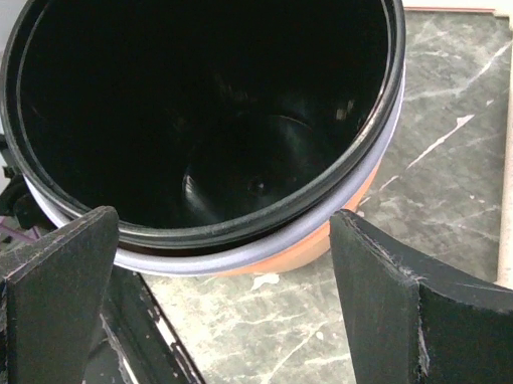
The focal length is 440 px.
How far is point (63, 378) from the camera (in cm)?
10.6
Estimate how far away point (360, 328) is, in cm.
11.2
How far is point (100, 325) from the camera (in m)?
0.523
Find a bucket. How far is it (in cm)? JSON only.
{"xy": [201, 89], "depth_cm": 42.3}
